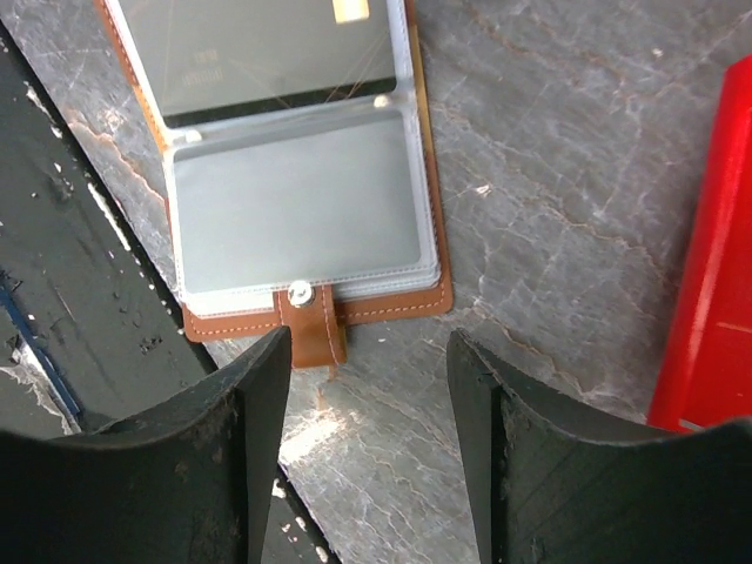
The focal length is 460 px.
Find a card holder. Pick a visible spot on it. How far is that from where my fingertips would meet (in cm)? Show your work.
Where the fingertips would meet: at (367, 338), depth ≈ 14.9 cm
Card holder: at (314, 193), depth ≈ 16.3 cm
Forward = object depth - fingertip depth = 16.3 - 14.9 = 1.4 cm
Right of the fingertips ≈ -1.9 cm
Down from the fingertips ≈ -5.0 cm
Total distance = sqrt(forward^2 + right^2 + down^2) = sqrt(1.4^2 + (-1.9)^2 + (-5.0)^2) = 5.5 cm
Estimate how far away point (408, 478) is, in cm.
17.8
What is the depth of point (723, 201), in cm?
12.7
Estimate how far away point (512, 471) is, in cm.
8.1
